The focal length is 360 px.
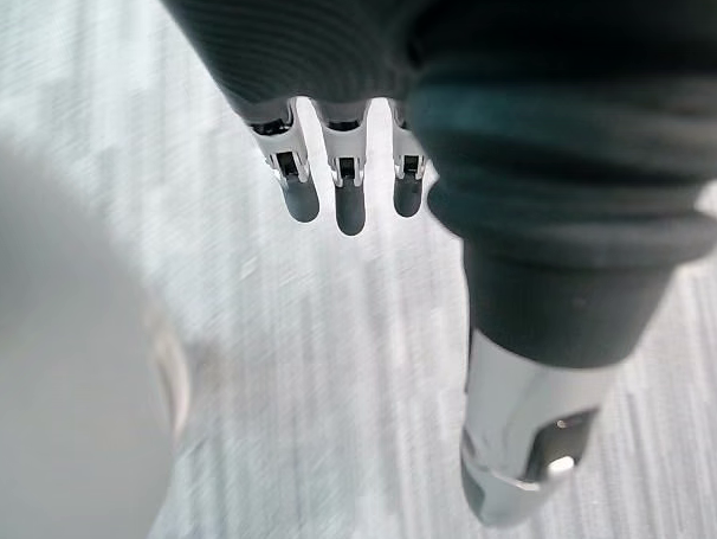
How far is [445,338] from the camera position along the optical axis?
2.209 ft

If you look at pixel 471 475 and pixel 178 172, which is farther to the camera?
pixel 178 172

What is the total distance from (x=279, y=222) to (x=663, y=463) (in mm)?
1161

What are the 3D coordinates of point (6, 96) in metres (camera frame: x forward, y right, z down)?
(0.460, -0.443, -0.217)

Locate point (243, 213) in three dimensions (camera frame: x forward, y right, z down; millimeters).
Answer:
(556, -176, -85)

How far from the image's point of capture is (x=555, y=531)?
0.710 metres

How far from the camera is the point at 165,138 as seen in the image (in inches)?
20.90

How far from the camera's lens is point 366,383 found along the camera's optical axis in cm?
59.0

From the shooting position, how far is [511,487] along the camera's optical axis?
100 mm

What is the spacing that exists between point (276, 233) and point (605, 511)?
3.098 ft

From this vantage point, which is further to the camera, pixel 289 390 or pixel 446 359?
pixel 446 359

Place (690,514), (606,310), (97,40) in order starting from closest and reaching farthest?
(606,310)
(97,40)
(690,514)

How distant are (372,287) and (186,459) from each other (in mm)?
367

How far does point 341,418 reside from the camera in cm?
56.1

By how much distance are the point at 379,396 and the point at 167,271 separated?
1.237 feet

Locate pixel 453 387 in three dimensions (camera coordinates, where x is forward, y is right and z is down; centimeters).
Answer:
(66.2, 18.0, 22.3)

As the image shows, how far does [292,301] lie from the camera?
56.3 centimetres

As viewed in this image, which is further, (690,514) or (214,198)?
(690,514)

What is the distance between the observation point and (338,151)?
12.7 centimetres

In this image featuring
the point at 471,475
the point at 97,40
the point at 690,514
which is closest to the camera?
the point at 471,475

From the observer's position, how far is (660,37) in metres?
0.033

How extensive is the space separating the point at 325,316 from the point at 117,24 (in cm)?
52.4

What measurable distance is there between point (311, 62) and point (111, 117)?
1.893 feet
